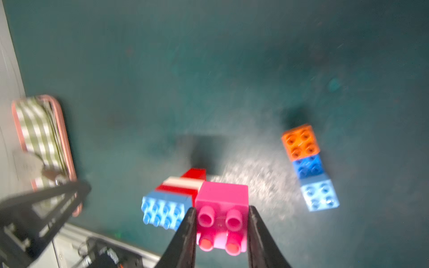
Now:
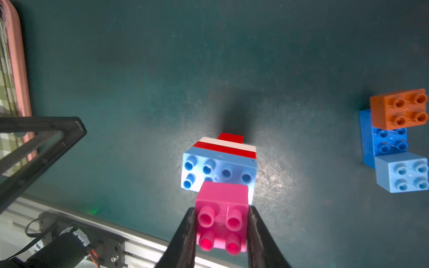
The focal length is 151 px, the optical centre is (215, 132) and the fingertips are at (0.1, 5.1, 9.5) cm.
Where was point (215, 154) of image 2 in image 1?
[166, 196]
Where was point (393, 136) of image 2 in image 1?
[306, 161]
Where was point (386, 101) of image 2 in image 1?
[285, 139]
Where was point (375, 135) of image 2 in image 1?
[293, 163]
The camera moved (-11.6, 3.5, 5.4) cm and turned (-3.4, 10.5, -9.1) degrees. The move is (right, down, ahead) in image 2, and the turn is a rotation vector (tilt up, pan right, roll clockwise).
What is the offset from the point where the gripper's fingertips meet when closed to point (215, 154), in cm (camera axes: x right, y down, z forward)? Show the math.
Match in image 1: (166, 196)
Lens distortion: small
Without the rotation = (166, 196) rotated by (3.4, -10.5, 9.1) degrees = (125, 179)
Shift in x = 125 - 215 = -90 px
Pixels from centre = 125 - 215 = -90 px
Depth = (focal length * move right - pixels from centre * move ahead) / shift = (151 * (-11.6) - (-90) * 5.4) / (-90) = (-1751.6 - (-486)) / (-90) = -1265.6 / (-90) = 14.1 cm
Right of the camera = (x - centre x) * depth / focal length = (215 - 215) * 14.1 / 151 = 0.0 cm
Down from the camera = (y - centre y) * depth / focal length = (154 - 132) * 14.1 / 151 = 2.1 cm
From the fingertips = (right, down, depth) - fingertips = (0.0, 2.1, 14.1) - (0.1, 5.1, 9.5) = (-0.1, -3.0, 4.6) cm
Between the fingers? no
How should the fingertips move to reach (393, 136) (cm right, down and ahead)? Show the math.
Match in image 1: (306, 161)
Lens distortion: small
Without the rotation = (306, 161) rotated by (3.4, -10.5, 9.1) degrees = (267, 160)
Shift in x = 267 - 393 = -126 px
Pixels from centre = 267 - 215 = 52 px
Depth = (focal length * move right - pixels from centre * move ahead) / shift = (151 * (-11.6) - 52 * 5.4) / (-126) = (-1751.6 - 280.8) / (-126) = -2032.4 / (-126) = 16.1 cm
Right of the camera = (x - centre x) * depth / focal length = (393 - 215) * 16.1 / 151 = 19.0 cm
Down from the camera = (y - centre y) * depth / focal length = (136 - 132) * 16.1 / 151 = 0.4 cm
From the fingertips = (right, down, depth) - fingertips = (19.0, 0.4, 16.1) - (0.1, 5.1, 9.5) = (18.9, -4.7, 6.6) cm
Between the fingers? no
